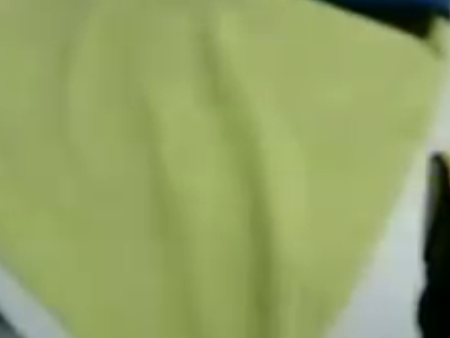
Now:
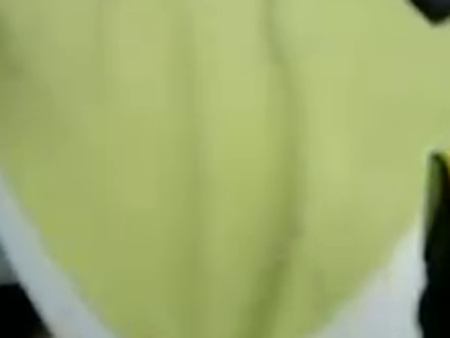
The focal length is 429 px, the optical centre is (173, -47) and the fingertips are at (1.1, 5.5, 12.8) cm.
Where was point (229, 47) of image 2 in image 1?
[179, 104]
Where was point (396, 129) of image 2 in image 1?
[350, 147]
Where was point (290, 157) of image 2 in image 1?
[254, 191]
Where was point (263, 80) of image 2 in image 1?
[217, 126]
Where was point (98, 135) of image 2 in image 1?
[76, 204]
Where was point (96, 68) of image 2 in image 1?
[61, 144]
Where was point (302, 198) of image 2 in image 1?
[275, 224]
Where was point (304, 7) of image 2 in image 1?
[242, 54]
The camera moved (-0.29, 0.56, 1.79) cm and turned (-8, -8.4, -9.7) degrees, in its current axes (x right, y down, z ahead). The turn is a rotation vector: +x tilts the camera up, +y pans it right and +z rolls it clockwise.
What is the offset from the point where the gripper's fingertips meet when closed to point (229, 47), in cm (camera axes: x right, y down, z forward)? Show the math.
In image 1: (179, 104)
Lens distortion: small
Corrected for the turn = (179, 104) rotated by (8, 8.4, 9.7) degrees = (221, 45)
Disparity in x = 221 - 229 = -8 px, too small to triangulate
Depth ≈ 20.2 cm
Right of the camera = (x - centre x) × depth / focal length = (229 - 173) × 20.2 / 429 = 2.6 cm
Down from the camera = (y - centre y) × depth / focal length = (47 - (-47)) × 20.2 / 429 = 4.4 cm
Offset = (right, down, depth) - fingertips = (2.6, 4.4, 20.2) - (1.1, 5.5, 12.8) = (1.5, -1.1, 7.4) cm
Between the fingers? no
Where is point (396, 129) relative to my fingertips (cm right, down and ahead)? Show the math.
In image 1: (350, 147)
Lens distortion: too large to triangulate
Depth ≈ 15.6 cm
Right of the camera ≈ 9.6 cm
Down from the camera ≈ 7.6 cm
Offset = (right, down, depth) - fingertips = (9.6, 7.6, 15.6) - (1.1, 5.5, 12.8) = (8.5, 2.1, 2.8) cm
Between the fingers? no
